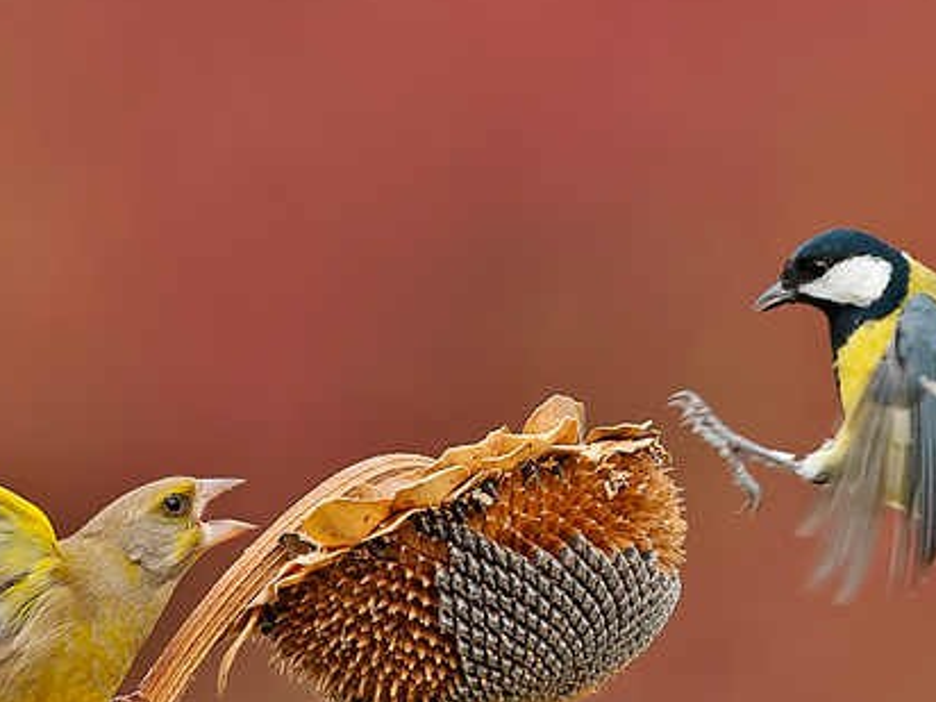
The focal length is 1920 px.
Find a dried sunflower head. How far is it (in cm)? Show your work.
Location: (485, 575)
Edge pixels: (226, 666), (680, 503)
Size in pixels = √((680 − 226)² + (666 − 503)²) = 482 px
Actual size ≈ 10.5 cm
Depth = focal length × actual size / size in pixels = 1920 × 10.5 / 482 = 41.8 cm
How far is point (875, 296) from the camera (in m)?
0.539
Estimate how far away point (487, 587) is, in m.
0.412
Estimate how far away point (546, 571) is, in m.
0.414
